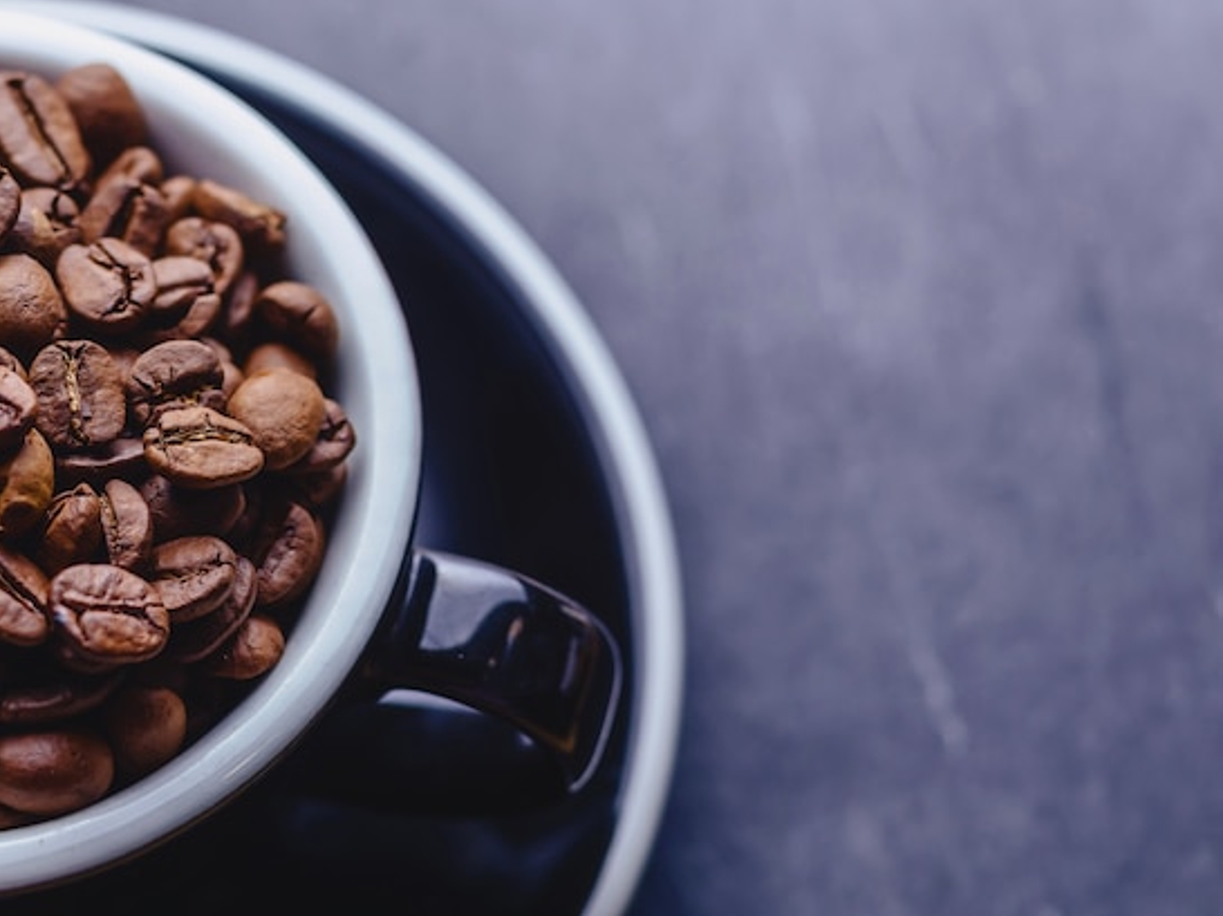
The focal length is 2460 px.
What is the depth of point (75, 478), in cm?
20.7
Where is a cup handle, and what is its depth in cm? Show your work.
Position in the image: (502, 655)
Opposite edges: (399, 599), (614, 715)
Size in pixels = √((614 − 399)² + (715 − 599)²) = 244 px
Physical size ≈ 2.3 cm
Depth = focal length × physical size / size in pixels = 2460 × 2.3 / 244 = 23.2 cm
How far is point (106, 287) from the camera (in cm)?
21.1
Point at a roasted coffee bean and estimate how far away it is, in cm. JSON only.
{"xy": [52, 697], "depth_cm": 20.6}
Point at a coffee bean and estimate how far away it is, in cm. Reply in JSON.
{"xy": [48, 769], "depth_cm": 20.6}
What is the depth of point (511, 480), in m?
0.280
